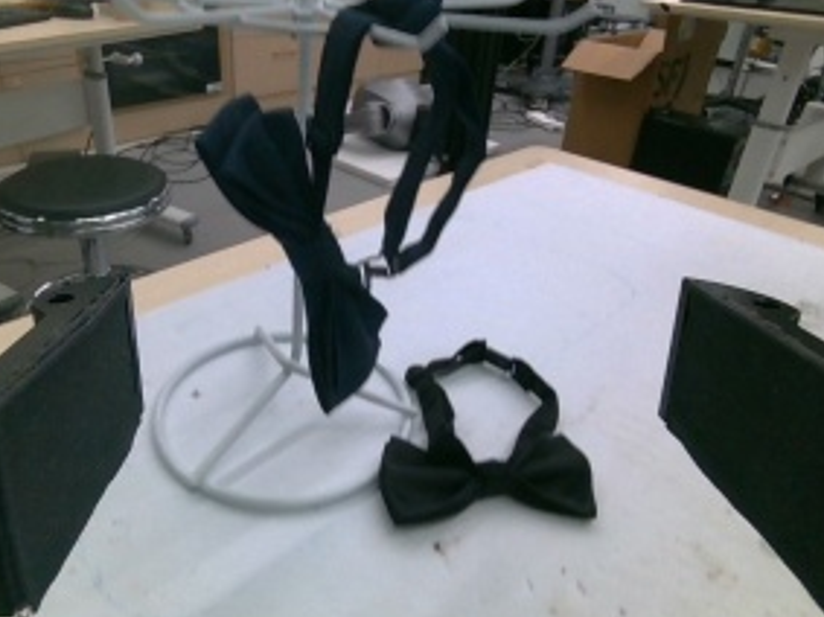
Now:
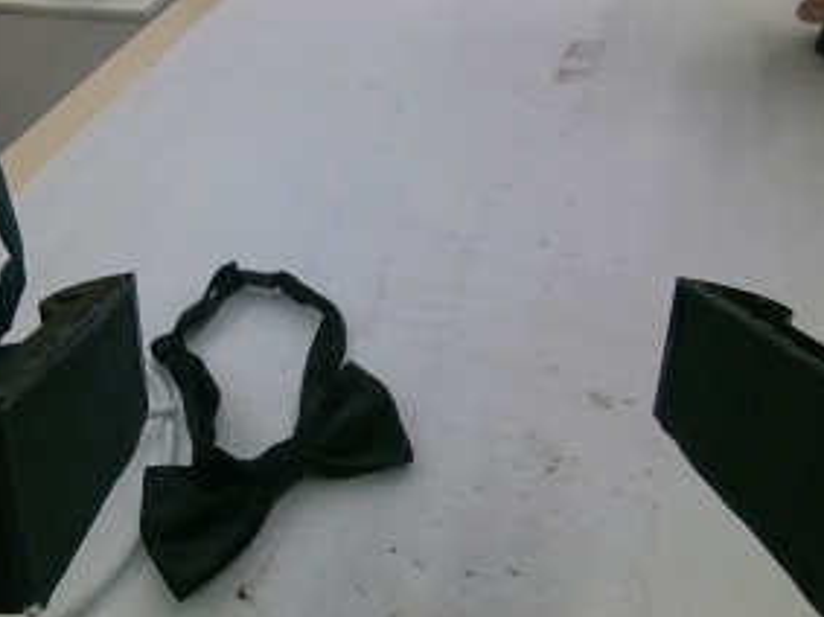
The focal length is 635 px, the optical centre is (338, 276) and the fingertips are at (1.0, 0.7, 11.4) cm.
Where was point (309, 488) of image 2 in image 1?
[506, 503]
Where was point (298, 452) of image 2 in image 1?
[509, 471]
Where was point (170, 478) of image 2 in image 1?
[406, 450]
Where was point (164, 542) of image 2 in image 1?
[395, 485]
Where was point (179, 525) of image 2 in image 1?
[407, 479]
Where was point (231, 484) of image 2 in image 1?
[458, 469]
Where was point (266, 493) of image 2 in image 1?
[477, 487]
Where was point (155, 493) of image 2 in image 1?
[394, 453]
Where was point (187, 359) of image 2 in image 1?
[434, 387]
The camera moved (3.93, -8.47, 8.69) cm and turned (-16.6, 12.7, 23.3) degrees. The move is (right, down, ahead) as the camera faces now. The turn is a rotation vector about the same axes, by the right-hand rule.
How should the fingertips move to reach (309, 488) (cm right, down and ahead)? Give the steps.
Same point in image 1: (506, 503)
Lens distortion: small
With the camera's turn undone = (506, 503) rotated by (16.6, -12.7, -23.3) degrees = (394, 260)
Parallax in y = 260 - 488 = -228 px
Pixels from centre = 260 - 276 = -16 px
Depth = (focal length × move down - pixels from centre × move ahead) / parallax = (635 × (-8.47) - (-16) × 8.69) / (-228) = (-5378.45 - (-139.04)) / (-228) = -5239.41 / (-228) = 23.0 cm
Right of the camera = (x - centre x) × depth / focal length = (309 - 338) × 23.0 / 635 = -1.1 cm
Down from the camera = (y - centre y) × depth / focal length = (488 - 276) × 23.0 / 635 = 7.7 cm
From the fingertips = (right, down, depth) - fingertips = (-1.1, 7.7, 23.0) - (1.0, 0.7, 11.4) = (-2.1, 7.0, 11.6) cm
Is that point where the fingertips would close? no
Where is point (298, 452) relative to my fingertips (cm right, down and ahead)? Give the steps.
Same point in image 1: (509, 471)
Lens distortion: small
With the camera's turn undone = (509, 471) rotated by (16.6, -12.7, -23.3) degrees = (386, 232)
Parallax in y = 232 - 452 = -220 px
Pixels from centre = 232 - 276 = -44 px
Depth = (focal length × move down - pixels from centre × move ahead) / parallax = (635 × (-8.47) - (-44) × 8.69) / (-220) = (-5378.45 - (-382.36)) / (-220) = -4996.09 / (-220) = 22.7 cm
Right of the camera = (x - centre x) × depth / focal length = (298 - 338) × 22.7 / 635 = -1.4 cm
Down from the camera = (y - centre y) × depth / focal length = (452 - 276) × 22.7 / 635 = 6.3 cm
From the fingertips = (right, down, depth) - fingertips = (-1.4, 6.3, 22.7) - (1.0, 0.7, 11.4) = (-2.4, 5.6, 11.3) cm
Is that point where the fingertips would close? no
